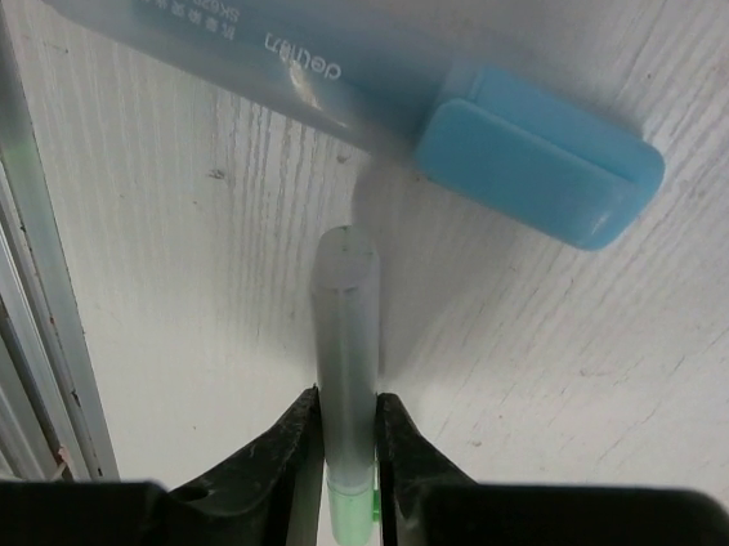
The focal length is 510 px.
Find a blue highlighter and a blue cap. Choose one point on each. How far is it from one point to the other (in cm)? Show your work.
Blue highlighter: at (312, 56), depth ≈ 8.6 cm
Blue cap: at (510, 146), depth ≈ 8.5 cm
Difference in the image plane ≈ 3.7 cm
Depth difference = 8.6 − 8.5 = 0.1 cm
Distance = √(difference in the image plane² + depth difference²) = √(3.7² + 0.1²) = 3.7 cm
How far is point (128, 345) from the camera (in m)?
0.186
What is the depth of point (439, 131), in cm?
8.5
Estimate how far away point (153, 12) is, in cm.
8.6
